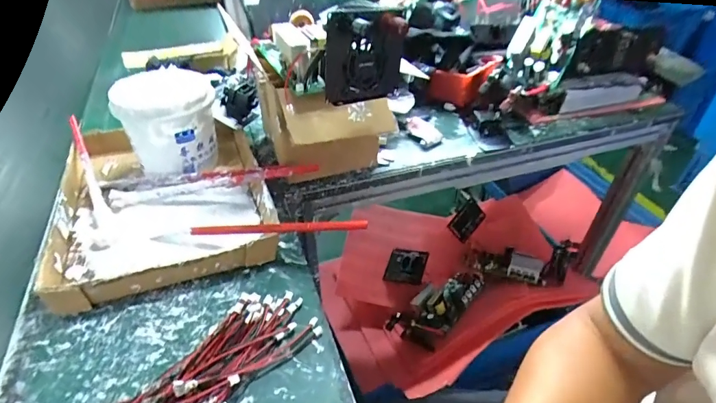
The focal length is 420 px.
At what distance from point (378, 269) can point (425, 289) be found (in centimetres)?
13.0

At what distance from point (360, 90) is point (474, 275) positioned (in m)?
0.692

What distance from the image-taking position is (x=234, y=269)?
1.510 feet

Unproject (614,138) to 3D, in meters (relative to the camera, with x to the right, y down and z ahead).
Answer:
(0.440, -0.108, 0.713)

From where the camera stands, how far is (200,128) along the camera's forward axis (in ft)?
1.853

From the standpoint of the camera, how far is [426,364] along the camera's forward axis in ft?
2.778

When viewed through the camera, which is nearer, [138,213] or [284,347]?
[284,347]

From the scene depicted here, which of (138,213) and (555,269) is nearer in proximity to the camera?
(138,213)

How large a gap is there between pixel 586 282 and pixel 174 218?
2.989 ft

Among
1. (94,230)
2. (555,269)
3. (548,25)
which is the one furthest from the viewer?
(555,269)

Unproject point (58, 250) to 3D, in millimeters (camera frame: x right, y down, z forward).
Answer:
(-332, 54, 461)

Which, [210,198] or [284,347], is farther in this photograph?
[210,198]

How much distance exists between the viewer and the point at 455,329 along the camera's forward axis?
2.867 ft

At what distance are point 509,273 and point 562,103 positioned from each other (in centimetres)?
42.7

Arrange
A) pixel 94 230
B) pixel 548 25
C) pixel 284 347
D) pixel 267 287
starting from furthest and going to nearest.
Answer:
1. pixel 548 25
2. pixel 94 230
3. pixel 267 287
4. pixel 284 347

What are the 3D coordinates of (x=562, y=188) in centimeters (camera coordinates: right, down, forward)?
(68.9, -4.5, 140.2)

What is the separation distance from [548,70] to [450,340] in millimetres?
547

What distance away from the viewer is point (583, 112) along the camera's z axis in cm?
70.5

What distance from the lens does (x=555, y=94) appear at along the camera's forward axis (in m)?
0.690

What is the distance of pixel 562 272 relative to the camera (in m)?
0.968

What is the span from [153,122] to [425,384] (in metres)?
0.692

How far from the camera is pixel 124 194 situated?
546 mm

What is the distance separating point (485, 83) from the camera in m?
0.689
